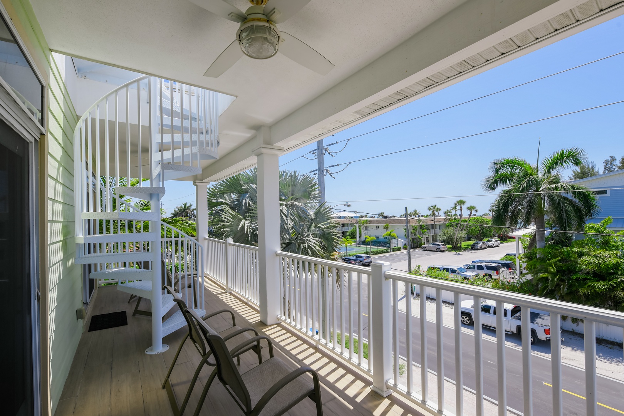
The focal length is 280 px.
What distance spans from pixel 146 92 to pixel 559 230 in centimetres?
912

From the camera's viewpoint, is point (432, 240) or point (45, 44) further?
point (432, 240)

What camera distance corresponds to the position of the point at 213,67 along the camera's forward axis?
185cm

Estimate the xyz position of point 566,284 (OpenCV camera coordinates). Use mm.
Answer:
(5989, 1794, 6602)

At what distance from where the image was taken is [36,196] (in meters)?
1.68

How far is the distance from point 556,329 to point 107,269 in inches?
176

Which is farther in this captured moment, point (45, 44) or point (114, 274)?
point (114, 274)

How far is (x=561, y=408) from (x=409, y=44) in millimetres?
2182

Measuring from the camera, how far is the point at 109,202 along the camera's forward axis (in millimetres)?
2705

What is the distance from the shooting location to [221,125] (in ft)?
12.2

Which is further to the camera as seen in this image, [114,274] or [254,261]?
[254,261]

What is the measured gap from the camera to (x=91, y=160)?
8.77ft

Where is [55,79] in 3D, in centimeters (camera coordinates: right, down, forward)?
(-197, -98, 215)

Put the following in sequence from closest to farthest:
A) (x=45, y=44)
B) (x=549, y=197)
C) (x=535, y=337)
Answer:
(x=45, y=44)
(x=535, y=337)
(x=549, y=197)

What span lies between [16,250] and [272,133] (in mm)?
2724

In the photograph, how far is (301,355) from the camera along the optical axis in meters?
2.71

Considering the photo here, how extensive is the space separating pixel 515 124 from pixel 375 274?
13.5m

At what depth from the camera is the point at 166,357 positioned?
2.72m

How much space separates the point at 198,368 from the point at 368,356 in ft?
4.18

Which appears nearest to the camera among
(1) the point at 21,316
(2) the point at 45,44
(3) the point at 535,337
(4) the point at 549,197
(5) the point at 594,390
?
(5) the point at 594,390

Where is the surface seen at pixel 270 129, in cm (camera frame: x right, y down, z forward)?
(-54, -103, 368)

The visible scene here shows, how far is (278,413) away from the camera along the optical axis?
135 centimetres

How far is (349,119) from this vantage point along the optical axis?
9.48 feet
